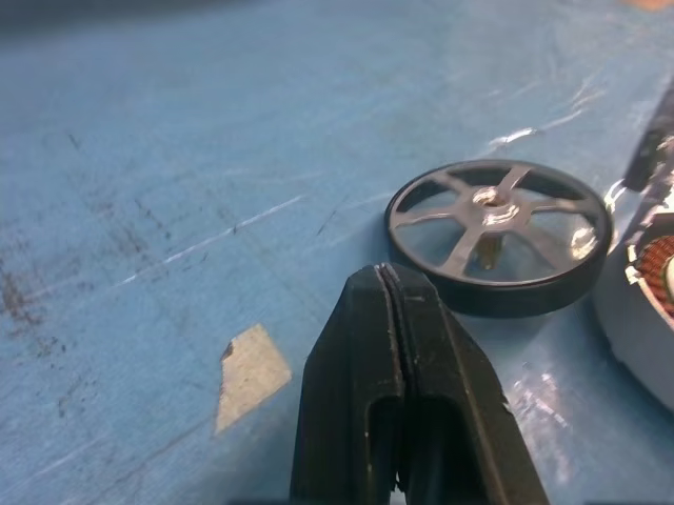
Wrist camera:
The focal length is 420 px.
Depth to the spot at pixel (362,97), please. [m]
0.27 m or so.
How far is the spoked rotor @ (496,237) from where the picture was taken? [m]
0.15 m or so.
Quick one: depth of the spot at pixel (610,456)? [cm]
Roughly 13 cm.
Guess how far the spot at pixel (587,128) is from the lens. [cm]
I'd say 27 cm.
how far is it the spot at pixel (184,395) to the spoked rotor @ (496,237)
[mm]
Somewhere around 122 mm.
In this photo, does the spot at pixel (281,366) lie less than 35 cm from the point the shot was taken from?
yes
